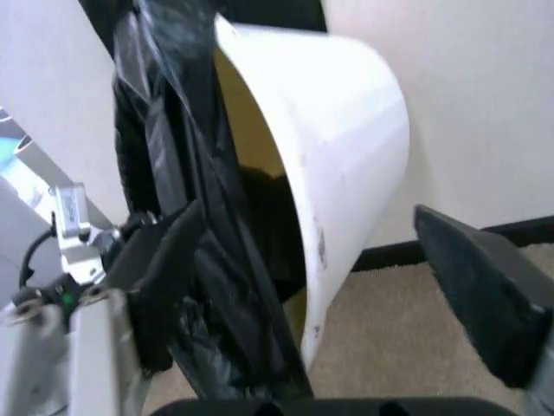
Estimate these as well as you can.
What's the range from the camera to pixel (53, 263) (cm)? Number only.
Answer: 114.6
